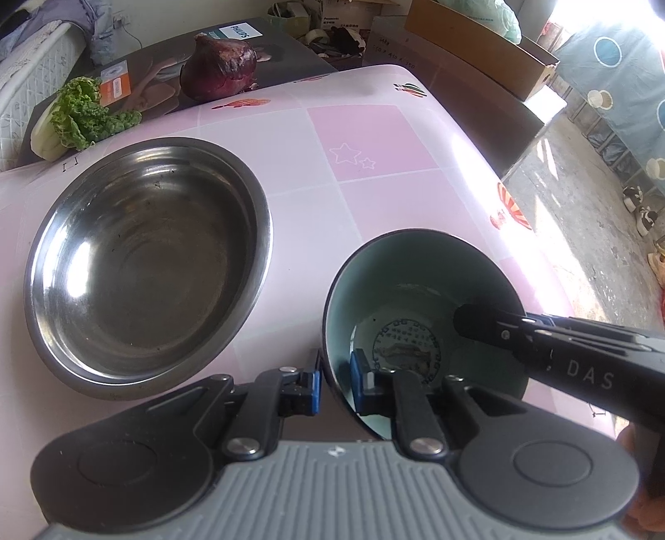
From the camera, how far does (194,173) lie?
0.616 ft

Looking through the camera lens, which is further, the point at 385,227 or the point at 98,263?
the point at 385,227

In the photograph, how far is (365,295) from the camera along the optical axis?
0.556ft

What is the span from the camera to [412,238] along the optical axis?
0.505 feet

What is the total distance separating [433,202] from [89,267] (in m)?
0.268

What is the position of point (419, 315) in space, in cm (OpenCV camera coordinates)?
(4.9, 1.8, 17.7)

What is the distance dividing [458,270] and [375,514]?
14.1 cm

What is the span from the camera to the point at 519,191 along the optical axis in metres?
1.006

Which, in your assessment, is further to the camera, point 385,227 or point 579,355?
point 385,227

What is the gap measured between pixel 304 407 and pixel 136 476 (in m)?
0.063

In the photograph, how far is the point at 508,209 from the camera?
259 millimetres

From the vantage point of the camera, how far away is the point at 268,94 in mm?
281

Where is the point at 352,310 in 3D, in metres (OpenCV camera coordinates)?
(0.009, 0.014, 0.167)

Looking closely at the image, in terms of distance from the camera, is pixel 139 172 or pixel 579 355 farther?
pixel 139 172

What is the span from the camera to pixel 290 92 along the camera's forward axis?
0.936ft

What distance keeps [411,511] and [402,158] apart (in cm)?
27.3

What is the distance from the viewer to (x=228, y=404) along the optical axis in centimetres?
8.6

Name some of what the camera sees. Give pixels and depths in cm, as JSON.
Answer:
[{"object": "big steel bowl", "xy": [146, 258], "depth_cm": 18.0}, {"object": "ceramic bowl", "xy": [399, 299], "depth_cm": 17.6}, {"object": "red onion", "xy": [220, 67], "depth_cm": 27.3}, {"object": "pink checkered table", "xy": [374, 141], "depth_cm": 26.6}]
